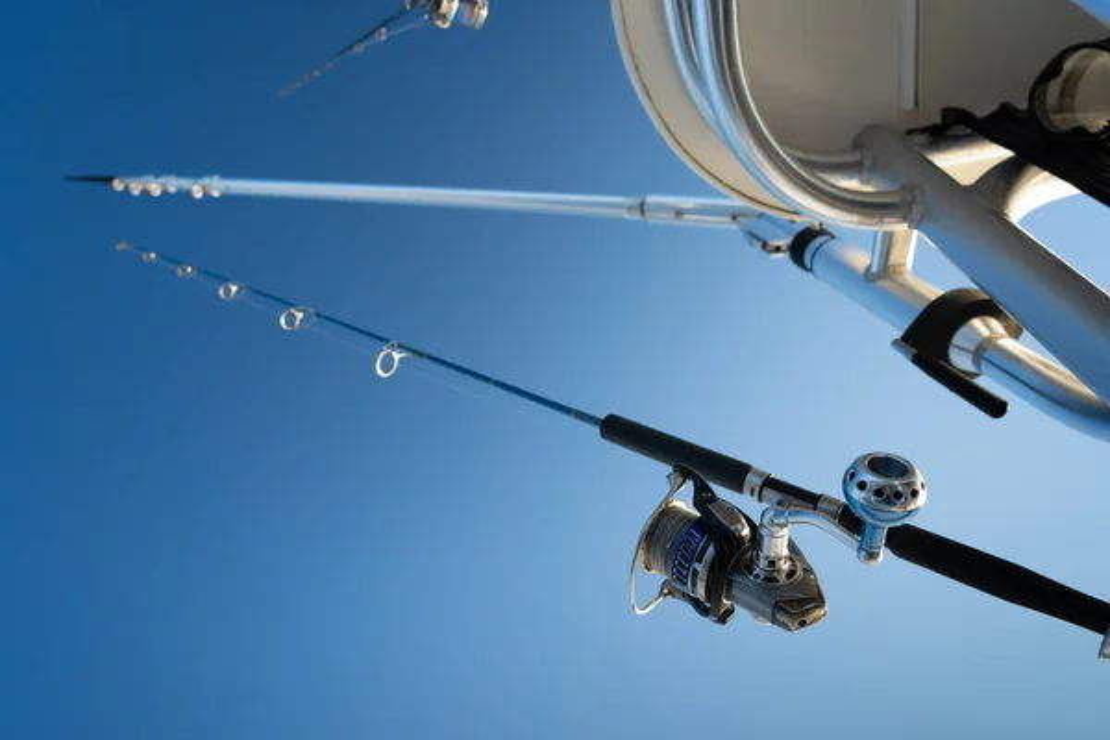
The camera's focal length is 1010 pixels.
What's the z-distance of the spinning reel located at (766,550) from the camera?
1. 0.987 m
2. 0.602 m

2

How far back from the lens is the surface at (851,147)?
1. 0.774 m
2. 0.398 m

1

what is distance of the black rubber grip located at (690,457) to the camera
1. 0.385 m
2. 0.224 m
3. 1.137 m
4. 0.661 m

4

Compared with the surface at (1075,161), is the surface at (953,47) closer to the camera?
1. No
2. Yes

1

